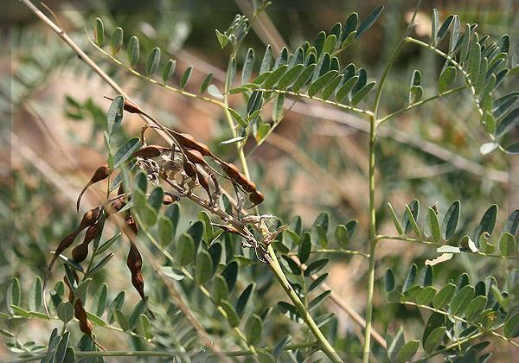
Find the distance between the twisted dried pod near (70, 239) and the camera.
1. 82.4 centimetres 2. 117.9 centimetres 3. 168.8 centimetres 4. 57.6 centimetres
4.
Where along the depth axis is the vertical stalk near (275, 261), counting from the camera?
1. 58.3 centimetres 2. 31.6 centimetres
1.
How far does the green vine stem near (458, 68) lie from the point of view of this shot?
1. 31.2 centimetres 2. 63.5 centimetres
2.
